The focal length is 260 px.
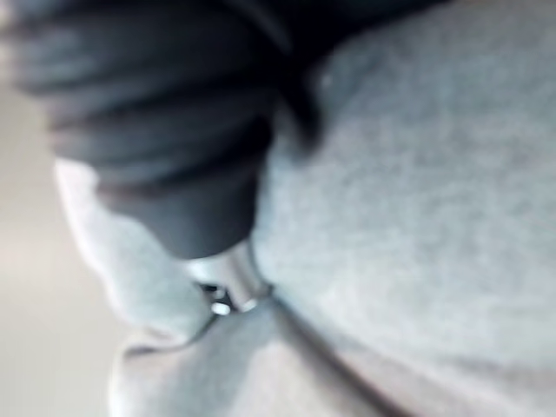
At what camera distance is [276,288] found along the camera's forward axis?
3.04 inches

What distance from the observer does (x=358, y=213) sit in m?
0.051

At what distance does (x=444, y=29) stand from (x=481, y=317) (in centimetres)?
5.0

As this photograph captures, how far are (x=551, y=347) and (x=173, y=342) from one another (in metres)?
0.098

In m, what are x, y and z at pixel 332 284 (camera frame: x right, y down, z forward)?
(0.013, 0.014, 0.057)

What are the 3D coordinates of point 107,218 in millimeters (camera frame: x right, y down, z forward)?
(-40, 0, 64)

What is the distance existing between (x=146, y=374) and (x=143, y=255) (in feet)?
0.158

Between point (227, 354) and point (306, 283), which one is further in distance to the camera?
point (227, 354)

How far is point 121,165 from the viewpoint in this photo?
50 millimetres

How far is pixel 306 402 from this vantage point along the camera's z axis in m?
0.070

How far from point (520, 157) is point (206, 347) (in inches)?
3.62

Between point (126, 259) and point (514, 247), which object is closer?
point (514, 247)

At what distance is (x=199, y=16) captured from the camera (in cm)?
3.9

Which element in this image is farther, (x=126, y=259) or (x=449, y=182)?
(x=126, y=259)

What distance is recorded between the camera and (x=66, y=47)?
1.51 inches

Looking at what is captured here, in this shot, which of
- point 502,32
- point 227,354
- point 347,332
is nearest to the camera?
point 502,32

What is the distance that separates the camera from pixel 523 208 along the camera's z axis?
0.036 meters

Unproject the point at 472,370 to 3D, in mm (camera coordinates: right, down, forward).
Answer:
(40, 30, 51)

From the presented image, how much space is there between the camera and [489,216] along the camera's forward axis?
4.0 centimetres

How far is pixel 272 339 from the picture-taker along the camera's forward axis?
7.5cm

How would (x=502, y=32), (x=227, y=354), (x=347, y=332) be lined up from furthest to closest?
1. (x=227, y=354)
2. (x=347, y=332)
3. (x=502, y=32)

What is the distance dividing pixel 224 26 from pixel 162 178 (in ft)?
0.092
